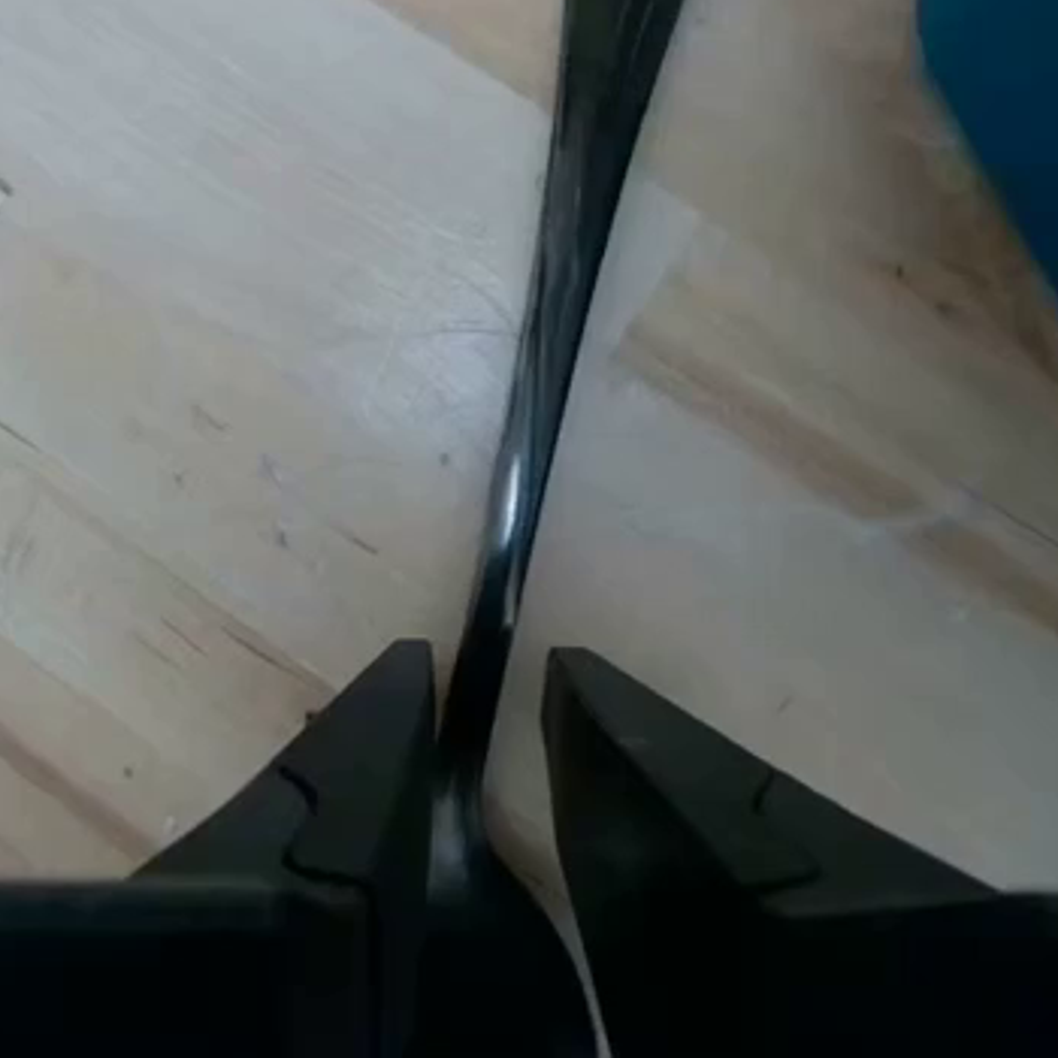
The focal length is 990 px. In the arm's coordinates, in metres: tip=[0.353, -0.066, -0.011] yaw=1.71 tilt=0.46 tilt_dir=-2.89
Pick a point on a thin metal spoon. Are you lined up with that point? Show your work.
Thin metal spoon: at (500, 993)
Where the gripper would land: (497, 687)
Offset right in the picture ≈ 0.000 m
Offset up in the picture ≈ -0.033 m
Picture right, in the arm's axes = (cos(yaw), sin(yaw)) = (cos(1.71), sin(1.71)) = (-0.139, 0.990)
Picture up, in the arm's axes = (-sin(yaw), cos(yaw)) = (-0.990, -0.139)
Move = offset right * picture right + offset up * picture up = 0.000 * (-0.139, 0.990) + (-0.033) * (-0.990, -0.139) = (0.033, 0.005) m
Target = tip + move = (0.353, -0.066) + (0.033, 0.005) = (0.386, -0.061) m
Length of the move = sqrt(0.033^2 + 0.005^2) = 0.033 m
Lined up (within 0.02 m)? 0.033 >= 0.02, so no
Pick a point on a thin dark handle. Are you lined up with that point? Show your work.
Thin dark handle: at (615, 25)
Where the gripper would land: (497, 687)
Offset right in the picture ≈ 0.015 m
Offset up in the picture ≈ 0.078 m
Picture right, in the arm's axes = (cos(yaw), sin(yaw)) = (cos(1.71), sin(1.71)) = (-0.139, 0.990)
Picture up, in the arm's axes = (-sin(yaw), cos(yaw)) = (-0.990, -0.139)
Move = offset right * picture right + offset up * picture up = 0.015 * (-0.139, 0.990) + 0.078 * (-0.990, -0.139) = (-0.079, 0.004) m
Target = tip + move = (0.353, -0.066) + (-0.079, 0.004) = (0.274, -0.062) m
Length of the move = sqrt((-0.079)^2 + 0.004^2) = 0.079 m
Lined up (within 0.02 m)? 0.079 >= 0.02, so no
